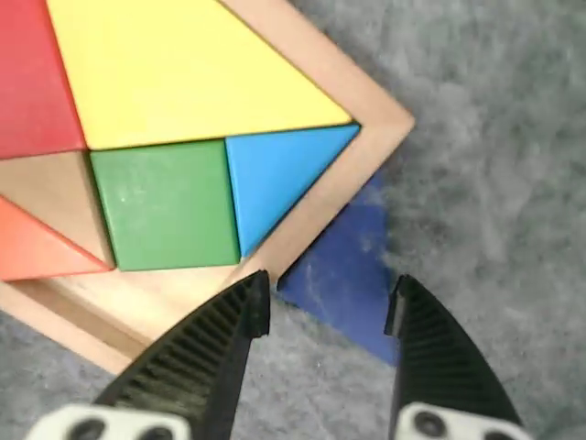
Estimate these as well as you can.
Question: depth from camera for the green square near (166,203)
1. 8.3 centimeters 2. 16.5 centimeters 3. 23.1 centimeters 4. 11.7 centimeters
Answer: 4

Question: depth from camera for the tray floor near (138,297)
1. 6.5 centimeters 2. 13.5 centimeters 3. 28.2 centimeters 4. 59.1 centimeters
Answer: 2

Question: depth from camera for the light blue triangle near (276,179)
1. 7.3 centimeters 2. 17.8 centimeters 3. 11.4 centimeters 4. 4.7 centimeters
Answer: 3

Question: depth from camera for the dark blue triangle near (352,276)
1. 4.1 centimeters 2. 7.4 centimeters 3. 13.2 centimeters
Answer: 3

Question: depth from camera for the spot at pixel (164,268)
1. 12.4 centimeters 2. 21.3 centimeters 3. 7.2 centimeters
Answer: 1

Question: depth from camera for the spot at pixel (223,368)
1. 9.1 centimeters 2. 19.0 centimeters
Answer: 1

